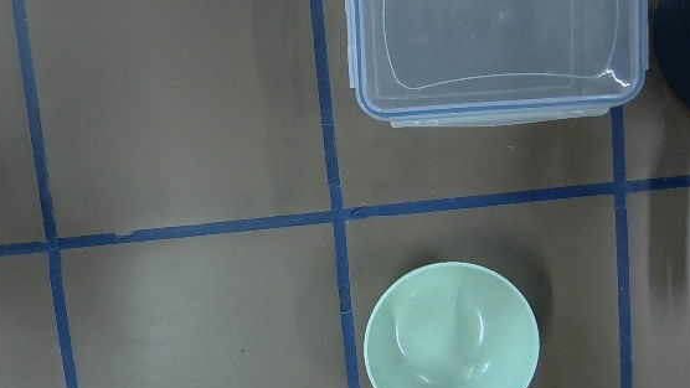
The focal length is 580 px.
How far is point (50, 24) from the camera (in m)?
0.477
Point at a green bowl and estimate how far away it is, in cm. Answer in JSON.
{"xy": [451, 337], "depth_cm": 49.7}
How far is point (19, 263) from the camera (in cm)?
49.6
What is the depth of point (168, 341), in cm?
50.3
